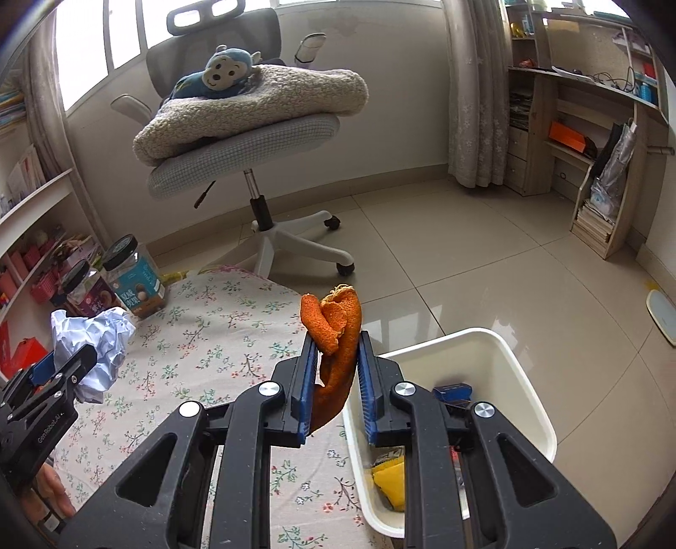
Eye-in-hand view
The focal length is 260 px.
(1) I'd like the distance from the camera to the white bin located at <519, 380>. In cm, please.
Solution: 24.6 centimetres
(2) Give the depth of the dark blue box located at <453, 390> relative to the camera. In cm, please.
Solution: 35.5 centimetres
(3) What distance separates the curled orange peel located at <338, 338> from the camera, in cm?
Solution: 11.0 centimetres
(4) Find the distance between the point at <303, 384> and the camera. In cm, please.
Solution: 8.1 centimetres
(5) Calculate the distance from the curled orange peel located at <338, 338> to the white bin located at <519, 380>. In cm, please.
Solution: 28.1 centimetres
